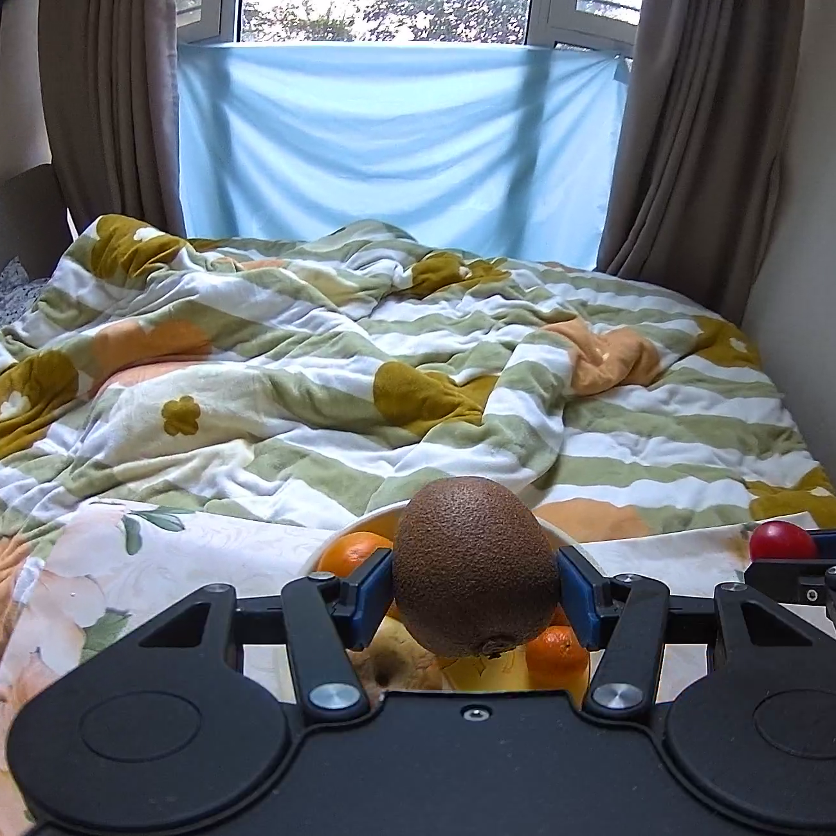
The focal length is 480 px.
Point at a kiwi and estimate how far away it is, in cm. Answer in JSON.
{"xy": [474, 561], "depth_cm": 12.4}
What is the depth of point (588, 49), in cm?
93.7
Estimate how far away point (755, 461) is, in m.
0.69
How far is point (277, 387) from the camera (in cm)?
65.2
